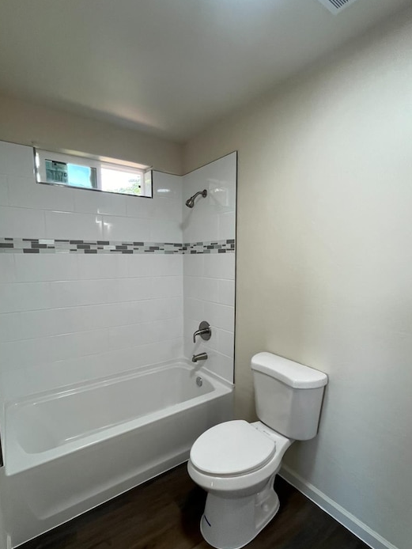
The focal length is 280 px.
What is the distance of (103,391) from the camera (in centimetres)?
203

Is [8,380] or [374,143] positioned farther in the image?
[8,380]

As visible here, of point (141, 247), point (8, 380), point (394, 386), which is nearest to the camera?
point (394, 386)

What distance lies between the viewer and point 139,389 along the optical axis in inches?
86.6

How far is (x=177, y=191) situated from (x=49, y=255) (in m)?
1.16

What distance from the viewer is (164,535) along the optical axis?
1.30 m

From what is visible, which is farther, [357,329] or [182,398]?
[182,398]

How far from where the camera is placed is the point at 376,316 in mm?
1264

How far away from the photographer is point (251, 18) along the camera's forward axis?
48.4 inches

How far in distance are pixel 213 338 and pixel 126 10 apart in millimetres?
1893

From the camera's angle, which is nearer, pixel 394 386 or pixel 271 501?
pixel 394 386

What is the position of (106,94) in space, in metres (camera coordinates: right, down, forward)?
(-0.59, -1.05, 1.72)

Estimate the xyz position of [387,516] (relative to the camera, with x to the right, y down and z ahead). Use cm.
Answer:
(84, 112, 122)

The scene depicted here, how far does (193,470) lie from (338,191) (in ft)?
4.90

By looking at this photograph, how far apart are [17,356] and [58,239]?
0.82m

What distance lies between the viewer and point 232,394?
1.99 meters

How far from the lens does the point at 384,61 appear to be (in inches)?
49.0

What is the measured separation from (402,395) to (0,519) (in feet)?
5.64

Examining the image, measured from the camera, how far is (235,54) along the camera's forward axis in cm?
143

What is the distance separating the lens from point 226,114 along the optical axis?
1.98 metres

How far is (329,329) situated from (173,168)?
5.84ft

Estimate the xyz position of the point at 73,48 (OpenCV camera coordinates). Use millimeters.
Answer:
(-612, -1031, 1353)

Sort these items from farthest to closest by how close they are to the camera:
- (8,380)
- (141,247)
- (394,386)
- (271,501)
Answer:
(141,247)
(8,380)
(271,501)
(394,386)
